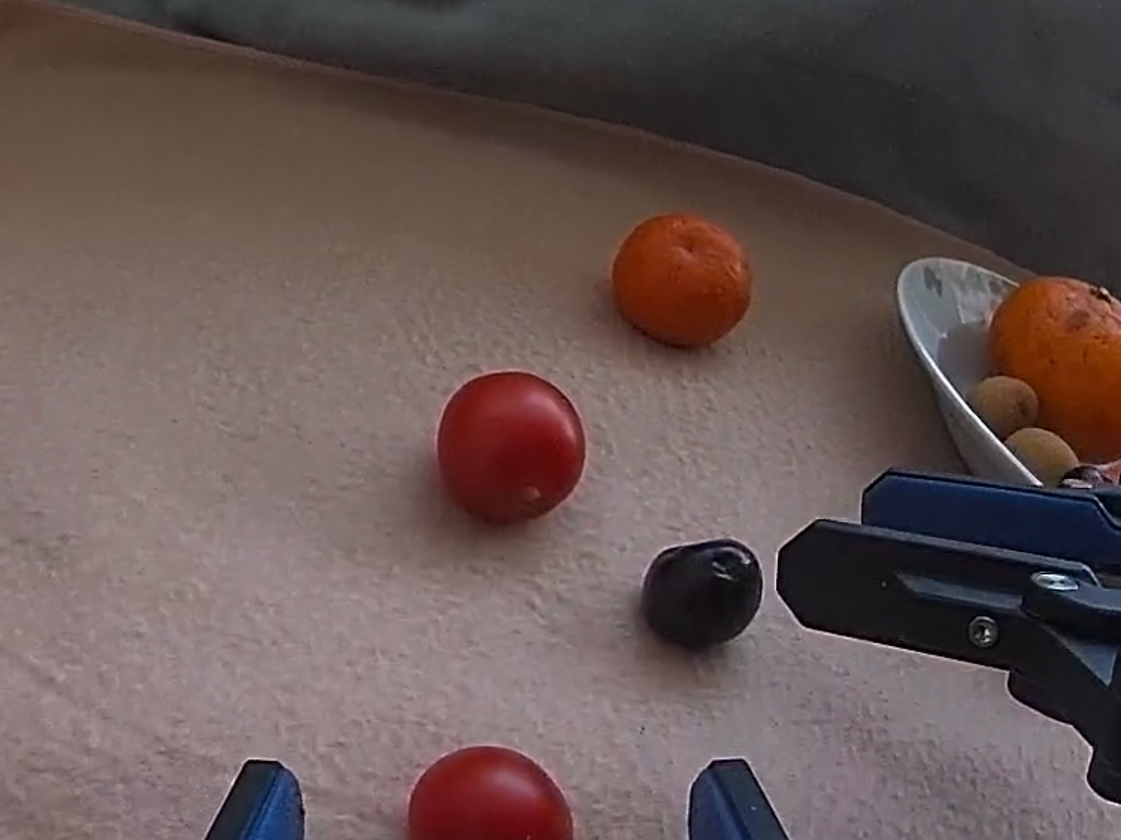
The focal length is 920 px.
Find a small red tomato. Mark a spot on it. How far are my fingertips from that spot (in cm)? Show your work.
Where the fingertips would meet: pixel (497, 782), depth ~ 13.1 cm
Small red tomato: pixel (485, 815), depth ~ 12.6 cm
Ahead = object depth - fingertip depth = 12.6 - 13.1 = -0.5 cm
Right of the fingertips ~ -0.2 cm
Down from the fingertips ~ 0.4 cm
Total distance = sqrt(ahead**2 + right**2 + down**2) = sqrt((-0.5)**2 + (-0.2)**2 + 0.4**2) = 0.7 cm
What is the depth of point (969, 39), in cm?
29.6
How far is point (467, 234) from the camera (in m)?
0.268
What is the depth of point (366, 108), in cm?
30.6
